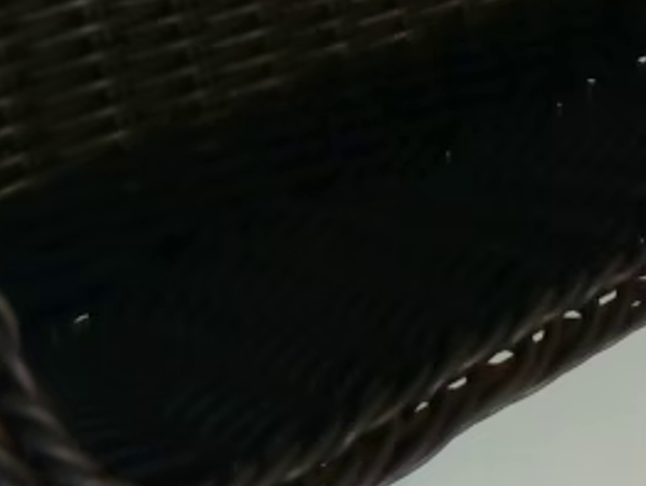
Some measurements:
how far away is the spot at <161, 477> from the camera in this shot approximately 7.6 in
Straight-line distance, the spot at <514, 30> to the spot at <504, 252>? approximately 3.8 in
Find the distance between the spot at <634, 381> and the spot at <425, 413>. approximately 7.4 in
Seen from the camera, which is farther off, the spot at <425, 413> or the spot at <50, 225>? the spot at <50, 225>
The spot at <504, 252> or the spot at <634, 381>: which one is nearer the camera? the spot at <504, 252>
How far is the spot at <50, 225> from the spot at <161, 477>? approximately 3.7 in
